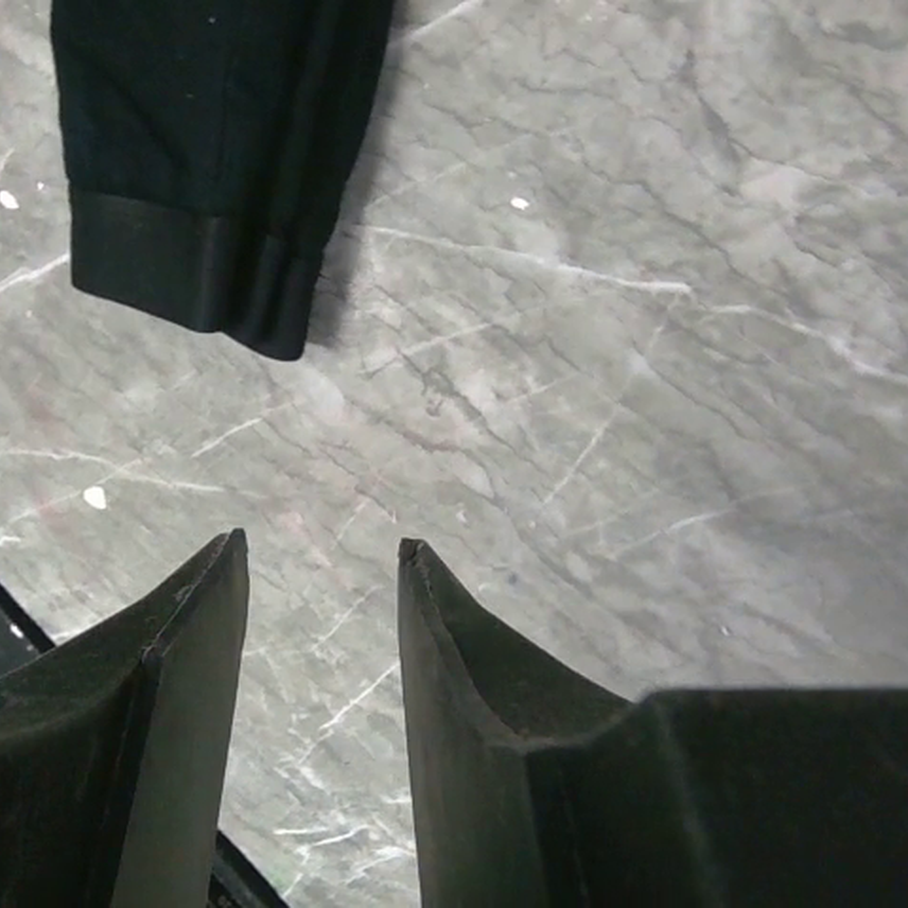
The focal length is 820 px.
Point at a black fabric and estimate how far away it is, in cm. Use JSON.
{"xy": [214, 89], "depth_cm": 20.2}
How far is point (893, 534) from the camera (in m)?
0.197
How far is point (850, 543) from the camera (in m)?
0.202
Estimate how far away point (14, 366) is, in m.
0.297
